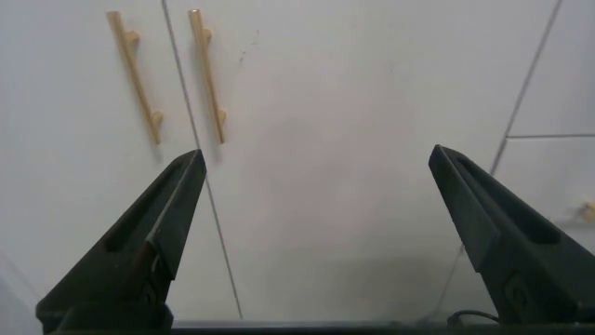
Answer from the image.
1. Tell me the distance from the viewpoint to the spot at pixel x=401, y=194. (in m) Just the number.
0.441
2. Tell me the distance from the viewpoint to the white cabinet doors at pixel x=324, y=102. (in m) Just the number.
0.358
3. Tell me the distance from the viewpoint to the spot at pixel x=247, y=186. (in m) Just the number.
0.434
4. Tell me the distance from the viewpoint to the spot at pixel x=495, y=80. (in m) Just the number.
0.341
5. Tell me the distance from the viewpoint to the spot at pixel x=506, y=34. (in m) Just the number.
0.313
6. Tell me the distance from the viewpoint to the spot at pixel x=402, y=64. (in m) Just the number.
0.332
